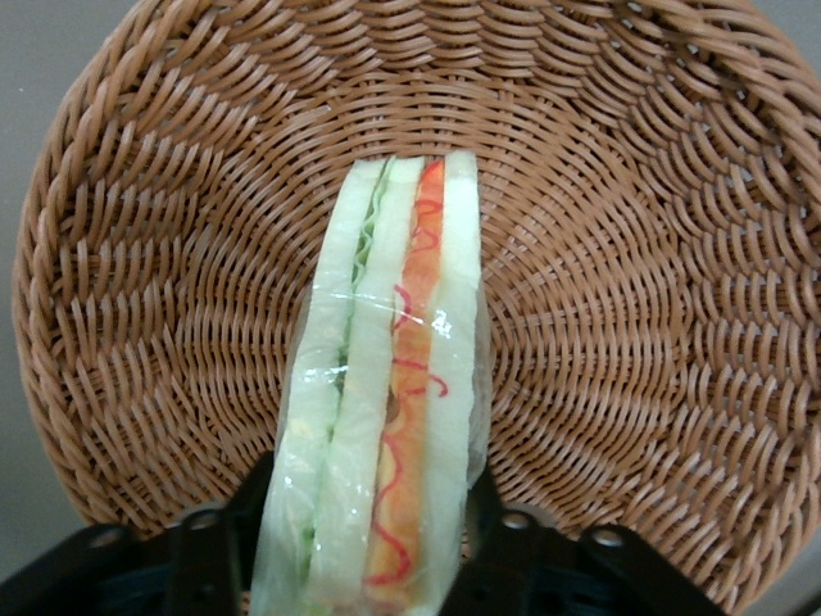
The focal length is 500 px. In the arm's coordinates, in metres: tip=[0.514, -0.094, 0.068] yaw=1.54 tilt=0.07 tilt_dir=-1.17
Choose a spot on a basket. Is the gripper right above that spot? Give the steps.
Basket: pixel (643, 135)
Going straight down, the gripper lands at: (377, 474)
Gap right in the image ≈ 0.095 m
Gap up in the image ≈ 0.111 m
Image right, in the arm's axes = (cos(yaw), sin(yaw)) = (cos(1.54), sin(1.54)) = (0.031, 1.000)
Image up, in the arm's axes = (-sin(yaw), cos(yaw)) = (-1.000, 0.031)
Move = gap right × image right + gap up × image up = 0.095 × (0.031, 1.000) + 0.111 × (-1.000, 0.031) = (-0.108, 0.098) m
New position = tip + move = (0.514, -0.094) + (-0.108, 0.098) = (0.406, 0.004) m
Length of the move = √((-0.108)² + 0.098²) = 0.146 m
Lined up (within 0.02 m)? 0.146 ≥ 0.02, so no
